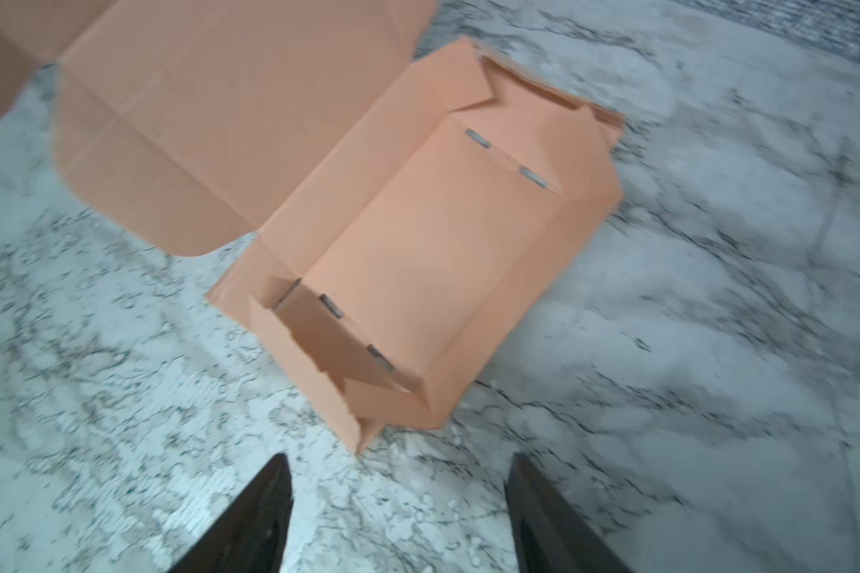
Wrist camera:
up/down move to align with the box located at x=423, y=183 (tool frame) (cm; positive means up): 5
the box located at x=423, y=183 left-right offset from the jaws (cm; positive means right): 1
TCP approach offset of the box located at x=423, y=183 (cm): 16
